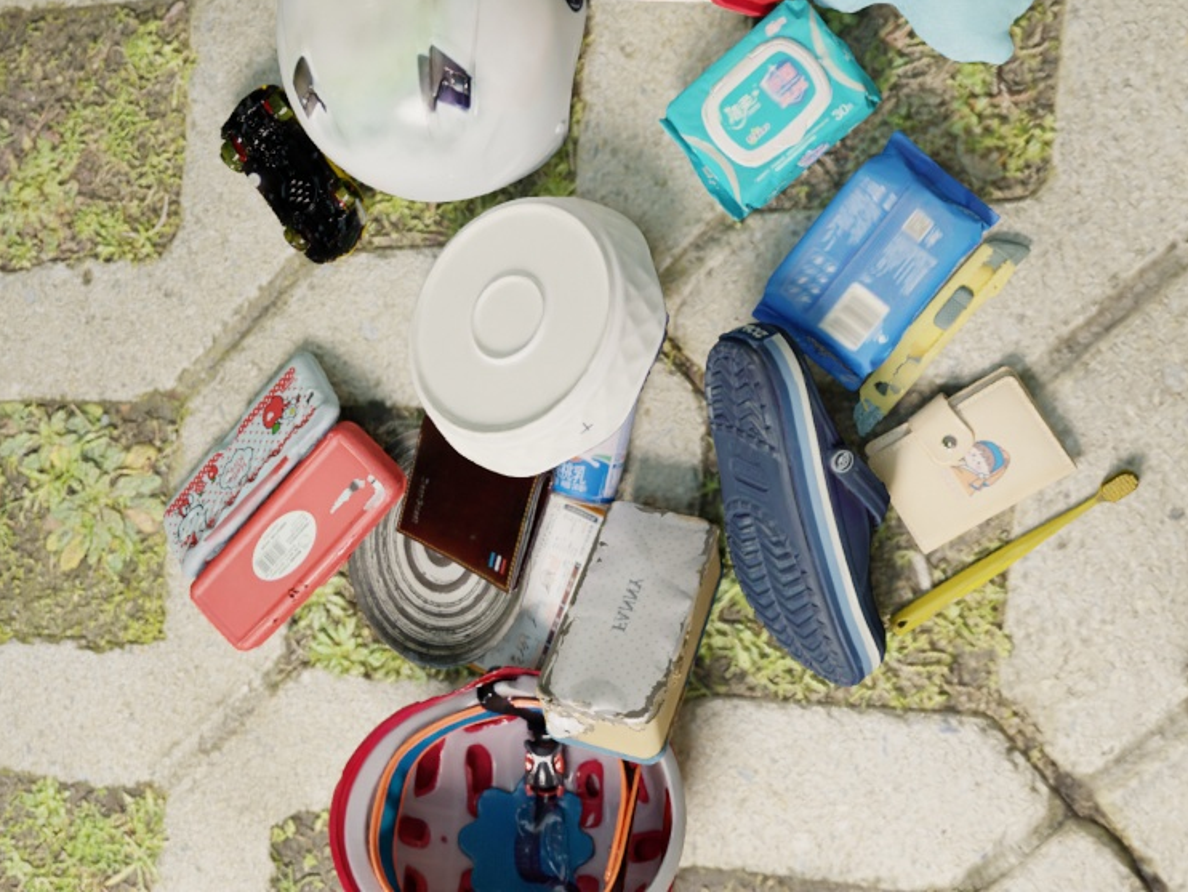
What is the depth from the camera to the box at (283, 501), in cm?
114.2
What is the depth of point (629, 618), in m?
0.965
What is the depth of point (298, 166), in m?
1.109
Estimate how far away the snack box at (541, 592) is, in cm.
108.8
